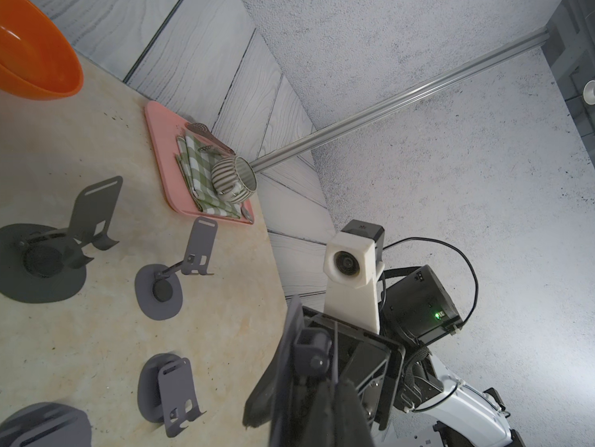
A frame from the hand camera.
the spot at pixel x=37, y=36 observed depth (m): 0.361
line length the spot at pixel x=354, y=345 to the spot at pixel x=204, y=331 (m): 0.383
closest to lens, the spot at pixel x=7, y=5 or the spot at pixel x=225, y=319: spot at pixel x=7, y=5
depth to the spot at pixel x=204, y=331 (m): 0.498
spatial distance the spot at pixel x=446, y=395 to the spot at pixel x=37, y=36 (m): 0.621
